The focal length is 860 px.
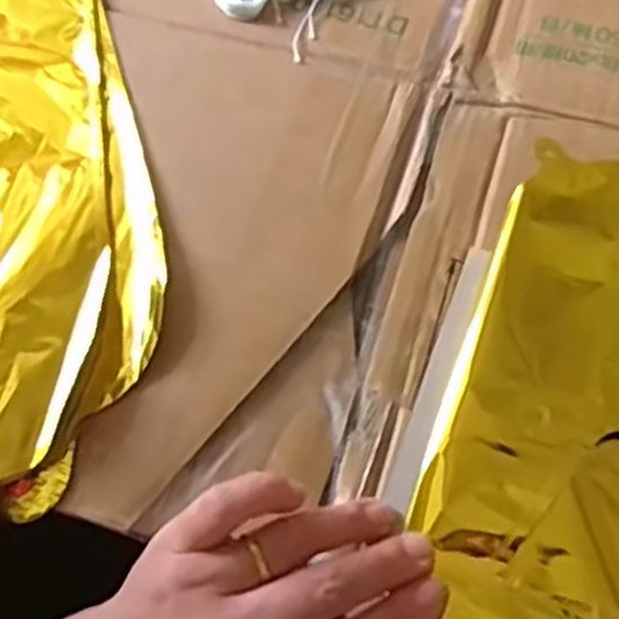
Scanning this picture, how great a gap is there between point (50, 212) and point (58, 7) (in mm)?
132

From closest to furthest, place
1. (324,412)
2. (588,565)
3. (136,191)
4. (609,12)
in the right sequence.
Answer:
(588,565) → (324,412) → (136,191) → (609,12)

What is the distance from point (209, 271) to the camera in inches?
15.22

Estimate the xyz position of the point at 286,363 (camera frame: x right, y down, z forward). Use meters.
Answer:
(-0.009, 0.022, 0.366)

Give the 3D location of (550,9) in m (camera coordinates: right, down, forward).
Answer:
(0.130, -0.161, 0.450)

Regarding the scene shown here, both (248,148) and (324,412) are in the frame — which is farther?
(248,148)

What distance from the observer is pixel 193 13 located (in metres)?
0.462

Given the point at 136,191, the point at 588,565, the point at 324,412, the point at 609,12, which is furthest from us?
the point at 609,12

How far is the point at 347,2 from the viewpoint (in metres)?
0.460

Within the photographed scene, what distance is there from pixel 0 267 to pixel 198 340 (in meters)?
0.099

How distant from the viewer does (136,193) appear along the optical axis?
40.5 cm

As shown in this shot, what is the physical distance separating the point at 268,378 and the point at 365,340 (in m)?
0.045

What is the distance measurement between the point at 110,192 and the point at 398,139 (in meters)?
0.140

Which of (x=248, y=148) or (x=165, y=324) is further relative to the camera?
(x=248, y=148)

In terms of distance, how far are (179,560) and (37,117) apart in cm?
24.2

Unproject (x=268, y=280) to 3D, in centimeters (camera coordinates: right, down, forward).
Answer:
(-1.8, -1.3, 38.4)

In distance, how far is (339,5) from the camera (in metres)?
0.460

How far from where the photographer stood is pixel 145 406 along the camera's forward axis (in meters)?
0.359

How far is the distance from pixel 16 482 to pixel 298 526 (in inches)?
4.66

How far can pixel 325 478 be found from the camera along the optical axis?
0.352m

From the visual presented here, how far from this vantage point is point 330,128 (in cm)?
42.0

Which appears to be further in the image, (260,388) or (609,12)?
(609,12)

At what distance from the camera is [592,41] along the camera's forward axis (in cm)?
43.8
